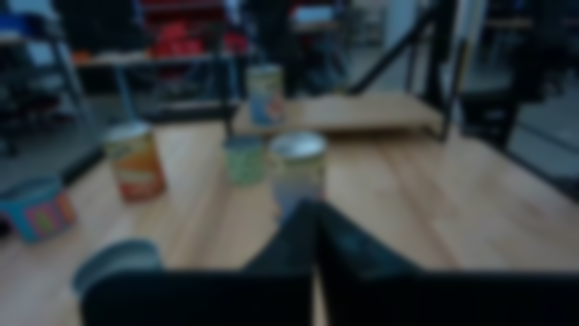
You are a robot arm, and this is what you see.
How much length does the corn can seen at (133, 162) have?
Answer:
11.5 cm.
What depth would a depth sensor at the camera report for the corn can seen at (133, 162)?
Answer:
40.1 cm.
